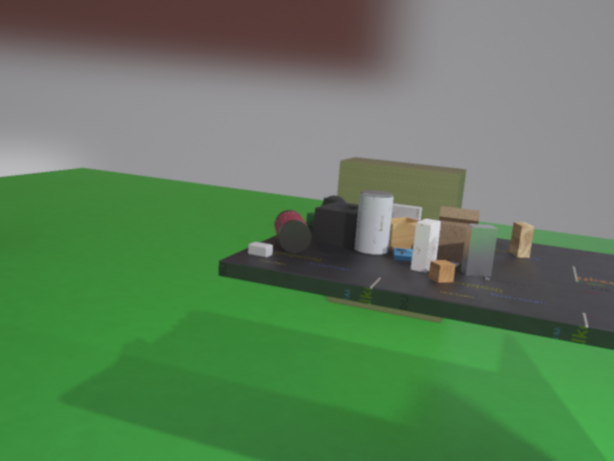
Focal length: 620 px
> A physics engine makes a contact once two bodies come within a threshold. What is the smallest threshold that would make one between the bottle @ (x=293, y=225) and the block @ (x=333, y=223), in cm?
about 1.9 centimeters
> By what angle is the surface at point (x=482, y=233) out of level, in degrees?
about 90°
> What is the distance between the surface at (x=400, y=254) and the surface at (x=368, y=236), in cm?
about 7.1 centimeters
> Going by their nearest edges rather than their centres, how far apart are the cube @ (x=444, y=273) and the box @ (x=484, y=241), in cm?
about 5.0 centimeters
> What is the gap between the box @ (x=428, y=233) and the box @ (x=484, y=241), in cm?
about 4.8 centimeters
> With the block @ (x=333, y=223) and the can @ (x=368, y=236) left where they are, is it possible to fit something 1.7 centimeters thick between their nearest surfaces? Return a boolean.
false
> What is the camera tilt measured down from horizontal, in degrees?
about 12°
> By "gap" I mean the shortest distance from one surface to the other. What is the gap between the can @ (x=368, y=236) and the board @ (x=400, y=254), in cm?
about 1.2 centimeters
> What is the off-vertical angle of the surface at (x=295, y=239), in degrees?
about 0°
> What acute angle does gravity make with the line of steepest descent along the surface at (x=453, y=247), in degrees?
about 0°
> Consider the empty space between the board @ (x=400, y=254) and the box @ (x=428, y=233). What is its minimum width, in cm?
about 2.2 centimeters
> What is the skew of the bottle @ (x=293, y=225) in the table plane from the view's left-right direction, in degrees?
about 83°
